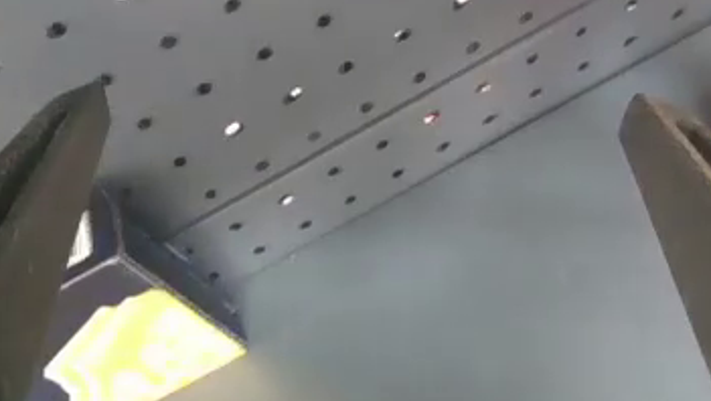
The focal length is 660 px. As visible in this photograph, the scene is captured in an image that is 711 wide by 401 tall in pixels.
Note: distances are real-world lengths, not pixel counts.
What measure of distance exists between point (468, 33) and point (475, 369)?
0.14 meters

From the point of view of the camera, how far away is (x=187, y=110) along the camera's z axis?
0.24 metres

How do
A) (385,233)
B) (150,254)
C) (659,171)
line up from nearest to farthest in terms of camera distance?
(659,171)
(150,254)
(385,233)

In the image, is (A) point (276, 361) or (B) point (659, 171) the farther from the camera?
(A) point (276, 361)

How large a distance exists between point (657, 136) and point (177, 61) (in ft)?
0.52

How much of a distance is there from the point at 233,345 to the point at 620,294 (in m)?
0.16

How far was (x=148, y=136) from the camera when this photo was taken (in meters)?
0.24

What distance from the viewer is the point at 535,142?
1.061ft

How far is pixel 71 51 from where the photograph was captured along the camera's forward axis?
7.99 inches

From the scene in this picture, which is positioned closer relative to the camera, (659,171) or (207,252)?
(659,171)

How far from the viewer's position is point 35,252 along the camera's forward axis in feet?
0.31

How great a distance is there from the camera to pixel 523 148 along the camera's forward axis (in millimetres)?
324

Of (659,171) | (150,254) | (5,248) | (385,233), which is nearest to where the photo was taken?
(5,248)

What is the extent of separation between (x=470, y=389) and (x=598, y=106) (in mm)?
148

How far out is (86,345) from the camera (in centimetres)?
25.2

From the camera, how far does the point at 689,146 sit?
109 mm

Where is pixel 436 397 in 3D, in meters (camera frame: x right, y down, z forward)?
(0.032, 0.079, 0.278)

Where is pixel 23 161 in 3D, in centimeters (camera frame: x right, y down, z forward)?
(-5.1, -0.6, 9.9)

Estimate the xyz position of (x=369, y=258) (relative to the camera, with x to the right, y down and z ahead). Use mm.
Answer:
(6, 26, 317)

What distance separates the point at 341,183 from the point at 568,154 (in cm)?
10.7

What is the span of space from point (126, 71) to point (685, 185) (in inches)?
6.84

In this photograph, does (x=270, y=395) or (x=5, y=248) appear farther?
(x=270, y=395)

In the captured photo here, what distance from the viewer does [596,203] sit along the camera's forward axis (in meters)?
0.30
